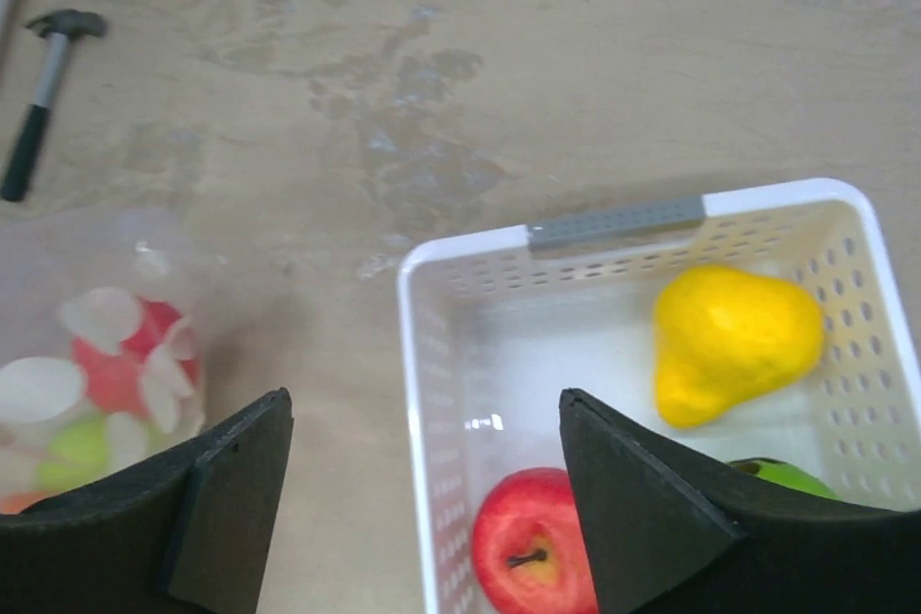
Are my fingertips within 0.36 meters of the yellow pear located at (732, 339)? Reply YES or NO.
YES.

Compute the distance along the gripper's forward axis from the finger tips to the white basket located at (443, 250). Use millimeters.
124

